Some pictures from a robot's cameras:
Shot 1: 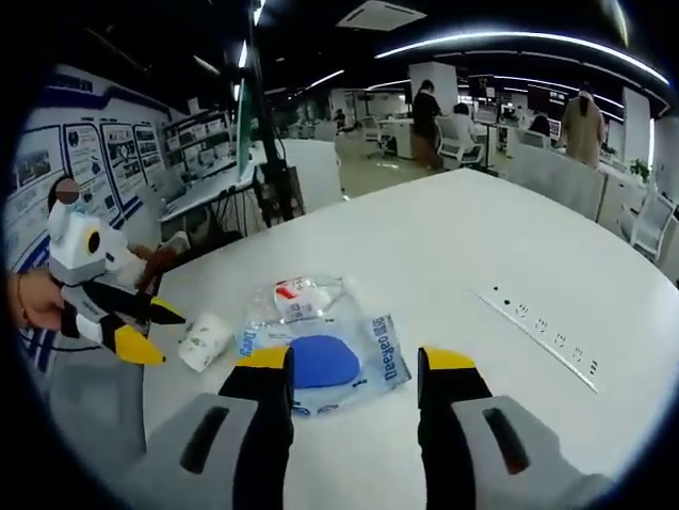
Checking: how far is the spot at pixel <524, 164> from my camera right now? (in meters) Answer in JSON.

{"result_m": 0.642}

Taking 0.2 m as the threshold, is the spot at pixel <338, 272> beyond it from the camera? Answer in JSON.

{"result": true}

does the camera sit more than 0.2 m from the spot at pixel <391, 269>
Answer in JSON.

{"result": true}

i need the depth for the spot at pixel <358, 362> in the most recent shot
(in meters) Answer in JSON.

{"result_m": 0.245}

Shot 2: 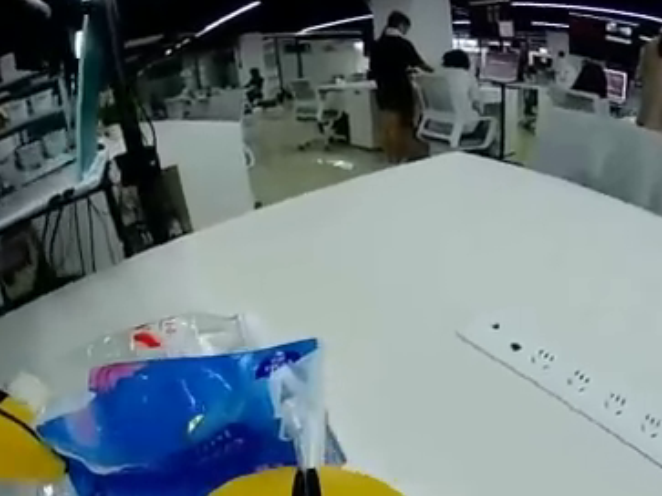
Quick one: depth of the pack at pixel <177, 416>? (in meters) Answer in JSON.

{"result_m": 0.140}

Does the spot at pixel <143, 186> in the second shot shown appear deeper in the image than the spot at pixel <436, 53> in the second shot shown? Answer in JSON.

{"result": false}

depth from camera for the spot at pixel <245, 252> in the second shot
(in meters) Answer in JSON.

{"result_m": 0.551}

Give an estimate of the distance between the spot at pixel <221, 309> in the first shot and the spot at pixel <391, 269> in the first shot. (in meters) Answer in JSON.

{"result_m": 0.317}

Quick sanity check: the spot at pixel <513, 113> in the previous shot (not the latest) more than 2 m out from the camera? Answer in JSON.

{"result": true}

